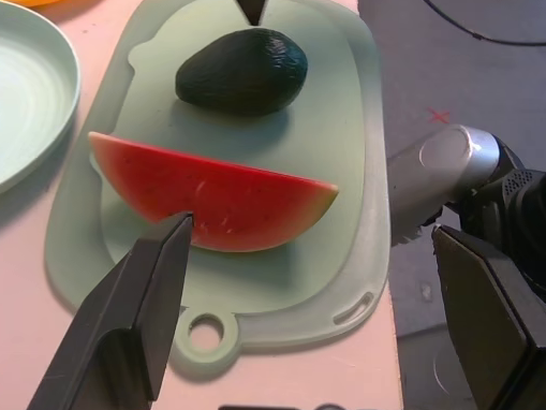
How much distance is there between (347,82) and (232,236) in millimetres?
172

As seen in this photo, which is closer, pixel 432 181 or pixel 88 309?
pixel 88 309

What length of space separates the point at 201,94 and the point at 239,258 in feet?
0.37

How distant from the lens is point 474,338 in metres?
0.10

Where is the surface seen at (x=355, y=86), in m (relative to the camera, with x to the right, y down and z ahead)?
(0.062, -0.089, 0.319)

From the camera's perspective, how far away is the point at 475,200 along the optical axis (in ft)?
1.51

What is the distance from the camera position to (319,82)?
0.32m

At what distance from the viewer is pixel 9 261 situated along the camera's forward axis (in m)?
0.23

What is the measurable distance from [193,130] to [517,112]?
132.2 cm

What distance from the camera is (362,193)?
25.9 centimetres

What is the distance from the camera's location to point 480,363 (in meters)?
0.09

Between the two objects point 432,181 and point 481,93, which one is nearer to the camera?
point 432,181

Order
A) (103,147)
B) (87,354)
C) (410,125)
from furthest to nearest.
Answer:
(410,125), (103,147), (87,354)

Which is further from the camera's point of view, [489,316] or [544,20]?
[544,20]

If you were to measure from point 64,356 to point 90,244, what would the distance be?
174mm

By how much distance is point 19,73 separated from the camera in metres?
0.30

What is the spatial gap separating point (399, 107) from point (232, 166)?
1.23 metres

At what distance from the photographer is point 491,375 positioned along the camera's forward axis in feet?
0.29

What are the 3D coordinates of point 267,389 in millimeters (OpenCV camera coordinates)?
(-3, 87, 199)

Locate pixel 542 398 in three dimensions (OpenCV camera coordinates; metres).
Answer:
(0.051, 0.036, 0.078)

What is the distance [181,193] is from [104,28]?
0.748 ft

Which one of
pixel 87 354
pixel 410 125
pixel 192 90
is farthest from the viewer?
pixel 410 125

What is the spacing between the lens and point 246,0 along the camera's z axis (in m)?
0.24
